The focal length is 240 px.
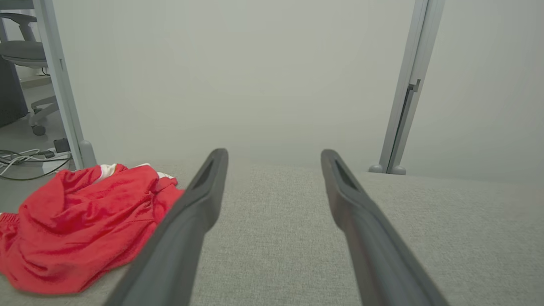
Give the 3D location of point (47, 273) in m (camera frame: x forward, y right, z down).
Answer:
(0.219, -0.200, 0.109)

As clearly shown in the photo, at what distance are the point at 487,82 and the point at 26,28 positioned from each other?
248.7 cm

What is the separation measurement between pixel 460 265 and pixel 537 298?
0.069m

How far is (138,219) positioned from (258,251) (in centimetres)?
13.4

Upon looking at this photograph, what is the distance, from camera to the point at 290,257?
26.4 cm

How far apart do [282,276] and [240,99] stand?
1.808 ft

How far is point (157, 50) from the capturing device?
0.675 meters

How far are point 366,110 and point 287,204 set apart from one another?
1.482 ft

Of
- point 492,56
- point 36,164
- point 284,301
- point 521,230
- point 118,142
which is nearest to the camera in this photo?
point 284,301

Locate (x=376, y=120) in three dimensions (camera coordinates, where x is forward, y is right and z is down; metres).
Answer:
(0.681, 0.304, -0.094)

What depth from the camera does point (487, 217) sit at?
1.059ft

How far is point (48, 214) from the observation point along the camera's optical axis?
26.5 centimetres

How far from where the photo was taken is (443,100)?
2.076 feet

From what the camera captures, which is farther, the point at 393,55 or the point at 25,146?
the point at 25,146

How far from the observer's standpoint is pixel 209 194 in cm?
8.0

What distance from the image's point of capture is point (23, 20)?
1.480 meters

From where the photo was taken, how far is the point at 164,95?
2.404 feet

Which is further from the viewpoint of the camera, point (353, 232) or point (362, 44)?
point (362, 44)

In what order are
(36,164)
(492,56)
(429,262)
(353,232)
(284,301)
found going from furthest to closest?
(36,164) → (492,56) → (429,262) → (284,301) → (353,232)

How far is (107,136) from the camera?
0.826 meters

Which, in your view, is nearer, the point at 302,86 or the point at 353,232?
the point at 353,232

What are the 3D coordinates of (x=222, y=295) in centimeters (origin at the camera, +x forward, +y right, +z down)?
(22.8, -4.4, 13.0)

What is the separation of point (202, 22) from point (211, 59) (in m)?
0.097
